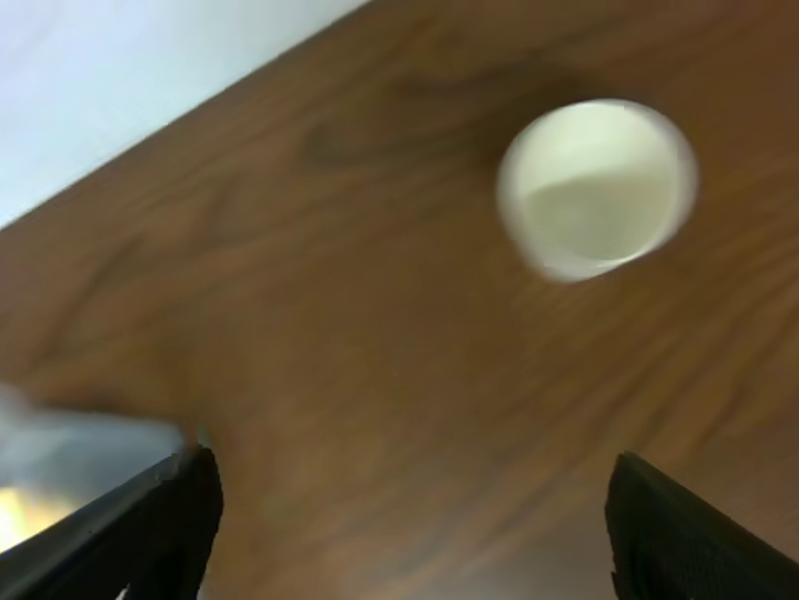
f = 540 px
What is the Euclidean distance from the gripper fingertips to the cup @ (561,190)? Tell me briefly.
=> approx 25.3 cm
